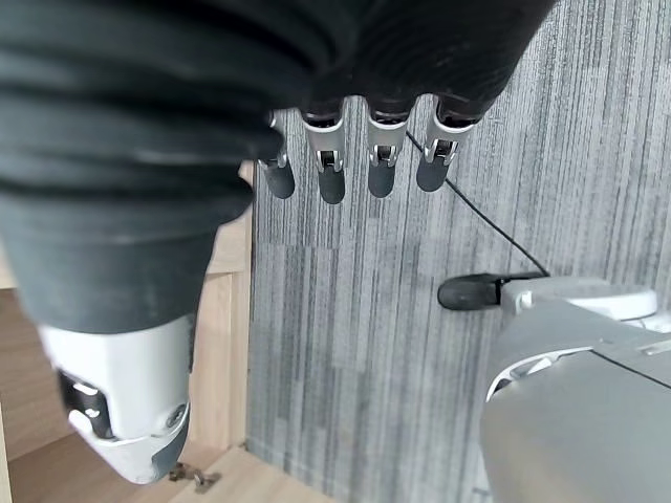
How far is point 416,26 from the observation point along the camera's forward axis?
0.060 m

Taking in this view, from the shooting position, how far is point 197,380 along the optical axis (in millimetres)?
700

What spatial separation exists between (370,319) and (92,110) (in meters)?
0.617

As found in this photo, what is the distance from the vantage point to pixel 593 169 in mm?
498

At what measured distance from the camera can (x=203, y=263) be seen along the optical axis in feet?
0.230

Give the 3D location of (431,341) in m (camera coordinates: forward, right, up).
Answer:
(0.603, 0.203, -0.134)

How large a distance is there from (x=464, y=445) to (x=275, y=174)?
639 millimetres

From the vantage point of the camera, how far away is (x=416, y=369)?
2.022 feet

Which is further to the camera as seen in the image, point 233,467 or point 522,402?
point 233,467

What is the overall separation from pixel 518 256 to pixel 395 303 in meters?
0.215

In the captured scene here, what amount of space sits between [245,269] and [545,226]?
54.0cm

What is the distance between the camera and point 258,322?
714mm

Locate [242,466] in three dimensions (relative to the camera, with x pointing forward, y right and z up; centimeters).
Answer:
(66.6, -15.5, -40.0)

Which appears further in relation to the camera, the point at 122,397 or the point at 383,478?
the point at 383,478

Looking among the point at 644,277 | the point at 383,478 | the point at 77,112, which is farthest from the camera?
the point at 383,478

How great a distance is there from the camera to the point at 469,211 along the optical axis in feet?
1.834

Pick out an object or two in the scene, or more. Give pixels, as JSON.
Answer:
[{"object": "carpet", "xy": [358, 345]}]

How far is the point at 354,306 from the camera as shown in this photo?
2.112 feet
